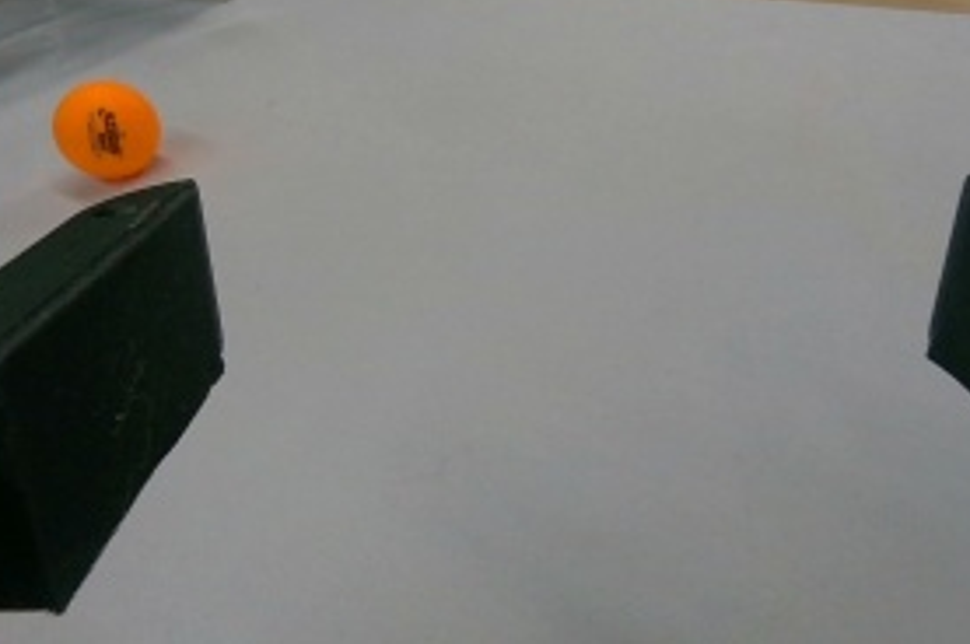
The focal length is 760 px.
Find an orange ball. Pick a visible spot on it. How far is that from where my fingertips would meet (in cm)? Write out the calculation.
Where the fingertips would meet: at (580, 282), depth ≈ 11.2 cm
Orange ball: at (106, 124), depth ≈ 30.1 cm
Ahead = object depth − fingertip depth = 30.1 − 11.2 = 18.9 cm
Right of the fingertips ≈ -17.3 cm
Down from the fingertips ≈ -4.9 cm
Straight-line distance = √(ahead² + right² + down²) = √(18.9² + (-17.3)² + (-4.9)²) = 26.1 cm
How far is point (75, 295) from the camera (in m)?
0.066
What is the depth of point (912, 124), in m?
0.295
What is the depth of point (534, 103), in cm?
33.7
